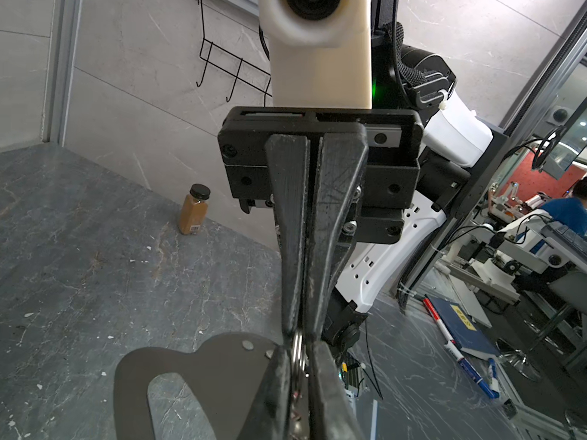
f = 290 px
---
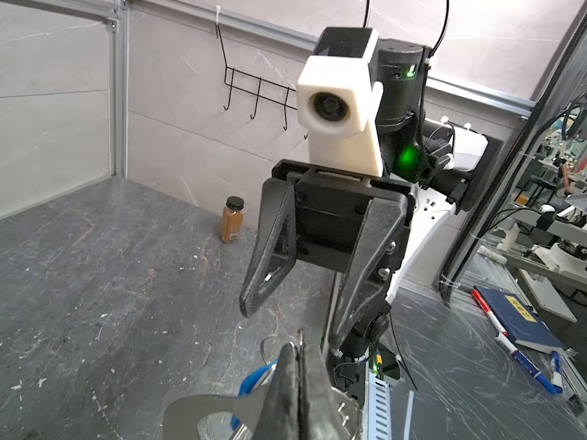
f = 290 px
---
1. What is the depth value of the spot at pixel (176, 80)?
775mm
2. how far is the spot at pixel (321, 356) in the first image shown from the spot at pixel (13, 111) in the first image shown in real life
888mm
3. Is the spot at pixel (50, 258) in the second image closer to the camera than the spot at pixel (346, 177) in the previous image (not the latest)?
No
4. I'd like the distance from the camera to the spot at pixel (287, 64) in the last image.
683mm
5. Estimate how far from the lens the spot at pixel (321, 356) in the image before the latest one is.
87mm
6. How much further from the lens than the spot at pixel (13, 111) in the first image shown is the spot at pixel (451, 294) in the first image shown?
345mm
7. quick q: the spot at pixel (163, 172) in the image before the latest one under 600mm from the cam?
No
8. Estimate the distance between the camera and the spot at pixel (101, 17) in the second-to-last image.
655mm
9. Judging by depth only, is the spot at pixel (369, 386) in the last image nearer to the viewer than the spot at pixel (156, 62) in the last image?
Yes
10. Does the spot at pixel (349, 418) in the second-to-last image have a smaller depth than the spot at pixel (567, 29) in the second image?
Yes
